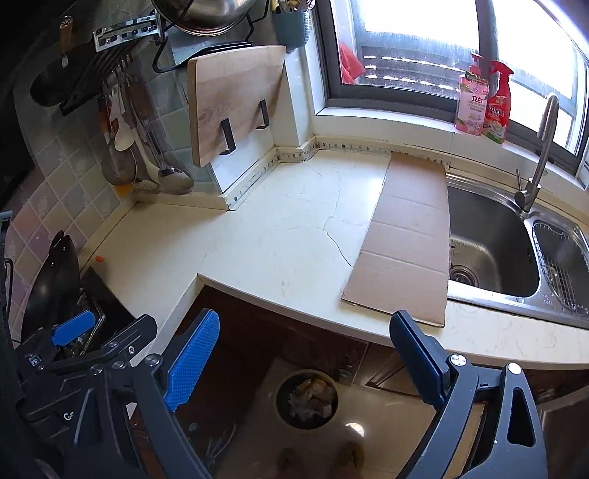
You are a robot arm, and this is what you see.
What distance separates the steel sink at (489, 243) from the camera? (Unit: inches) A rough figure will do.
24 inches
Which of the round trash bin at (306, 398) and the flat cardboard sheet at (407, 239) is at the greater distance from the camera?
the round trash bin
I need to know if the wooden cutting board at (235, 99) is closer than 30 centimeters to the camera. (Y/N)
N
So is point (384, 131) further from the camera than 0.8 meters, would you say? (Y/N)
N
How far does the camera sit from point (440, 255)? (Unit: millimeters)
418 millimeters
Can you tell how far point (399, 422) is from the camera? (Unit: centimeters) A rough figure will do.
81 centimeters
